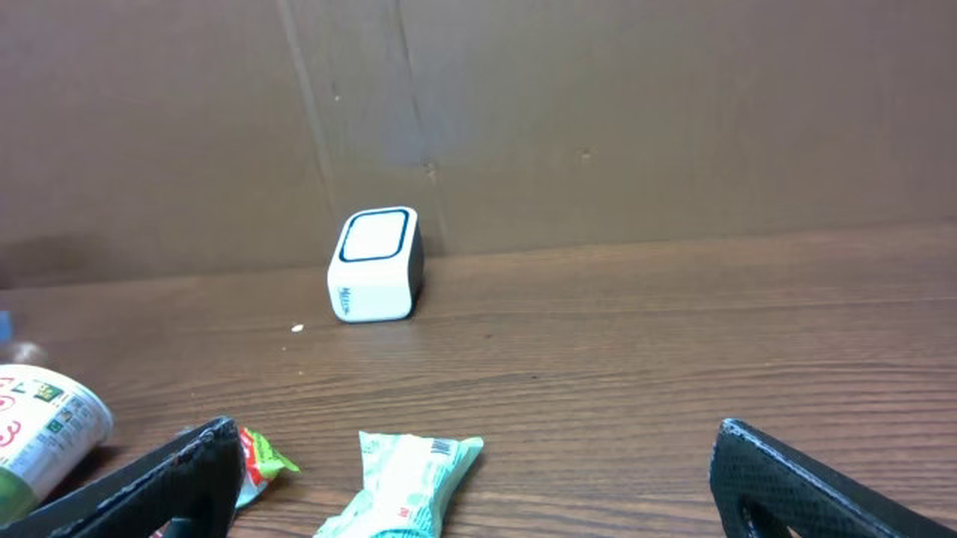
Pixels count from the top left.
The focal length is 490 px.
The gripper should point straight at the teal packet located at (413, 465). How far must it move in each in-plane direction? Tell me briefly.
Needs 3.7 cm left and 15.6 cm down to point at the teal packet located at (413, 465).
The gripper should point straight at the barcode located at (440, 446). How far must it move in each in-plane direction? Tell me briefly.
Needs 2.2 cm left and 15.5 cm down to point at the barcode located at (440, 446).
How much does the wrist need to advance for the fingertips to be even with the teal packet located at (413, 465)? Tell me briefly.
About 14.1 cm.
how much further does the gripper need to advance to be level with the barcode located at (440, 446)
Tell me briefly.
The barcode located at (440, 446) is 15.5 cm ahead.
